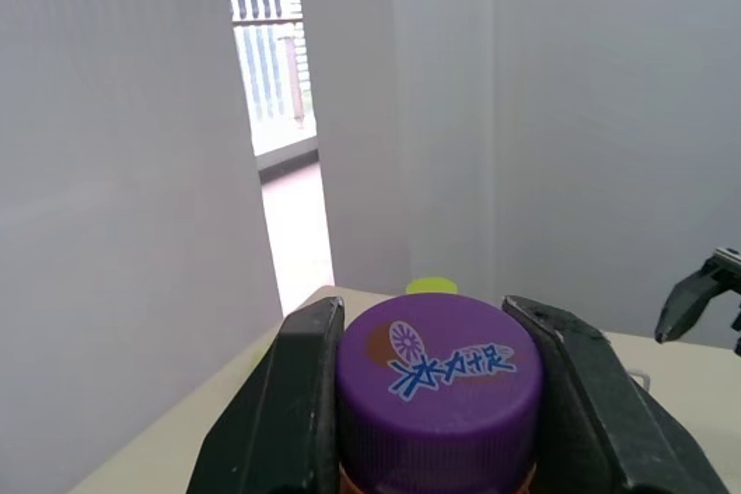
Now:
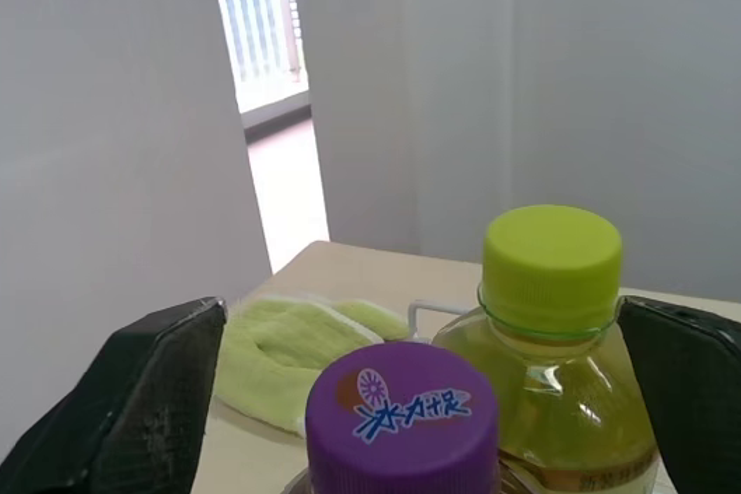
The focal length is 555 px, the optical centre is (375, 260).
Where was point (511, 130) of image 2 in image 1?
[490, 190]
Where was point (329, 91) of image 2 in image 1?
[337, 159]
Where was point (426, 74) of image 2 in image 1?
[417, 148]
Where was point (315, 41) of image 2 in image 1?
[326, 119]
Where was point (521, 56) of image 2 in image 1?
[496, 130]
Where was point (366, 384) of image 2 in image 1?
on the gripper
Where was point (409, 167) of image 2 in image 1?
[403, 222]
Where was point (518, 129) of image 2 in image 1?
[496, 189]
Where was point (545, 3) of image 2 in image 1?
[514, 89]
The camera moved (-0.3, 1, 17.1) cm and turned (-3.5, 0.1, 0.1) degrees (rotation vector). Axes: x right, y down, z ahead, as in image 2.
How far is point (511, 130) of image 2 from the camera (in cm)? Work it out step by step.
Same point in image 1: (490, 190)
Lens distortion: small
With the camera's turn undone = (490, 190) rotated by (3.5, -0.1, -0.1) degrees = (490, 155)
Disparity in y = 155 - 130 = 25 px
Pixels from centre = 155 - 260 = -105 px
Depth = (focal length · move down - pixels from centre · move ahead) / disparity = (555 · 1 - (-105) · 17.1) / 25 = (555 - (-1795.5)) / 25 = 2350.5 / 25 = 94.0 cm
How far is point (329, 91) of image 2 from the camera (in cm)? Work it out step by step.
Same point in image 1: (337, 159)
Lens distortion: small
With the camera's turn undone = (337, 159) rotated by (3.5, -0.1, -0.1) degrees = (335, 124)
Disparity in y = 124 - 91 = 33 px
Pixels from centre = 124 - 260 = -136 px
Depth = (focal length · move down - pixels from centre · move ahead) / disparity = (555 · 1 - (-136) · 17.1) / 33 = (555 - (-2325.6)) / 33 = 2880.6 / 33 = 87.3 cm
